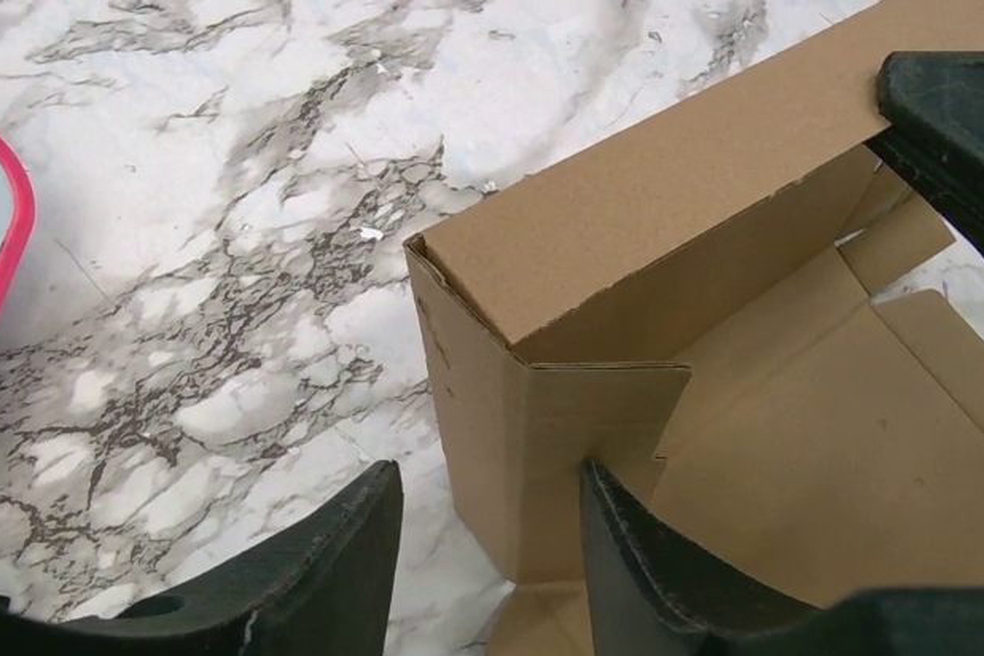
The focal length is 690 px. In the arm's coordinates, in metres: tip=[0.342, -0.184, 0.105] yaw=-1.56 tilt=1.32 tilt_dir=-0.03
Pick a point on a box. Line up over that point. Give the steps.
Box: pixel (780, 438)
Going straight down, the gripper lands at: (488, 477)
Offset right in the picture ~ 0.124 m
Offset up in the picture ~ 0.050 m
Picture right, in the arm's axes = (cos(yaw), sin(yaw)) = (cos(-1.56), sin(-1.56)) = (0.011, -1.000)
Picture up, in the arm's axes = (-sin(yaw), cos(yaw)) = (1.000, 0.011)
Move = offset right * picture right + offset up * picture up = 0.124 * (0.011, -1.000) + 0.050 * (1.000, 0.011) = (0.051, -0.123) m
Goal = tip + move = (0.342, -0.184) + (0.051, -0.123) = (0.393, -0.307) m
Distance to move = sqrt(0.051**2 + (-0.123)**2) = 0.133 m
Lined up before moving (within 0.02 m)? 0.133 >= 0.02, so no
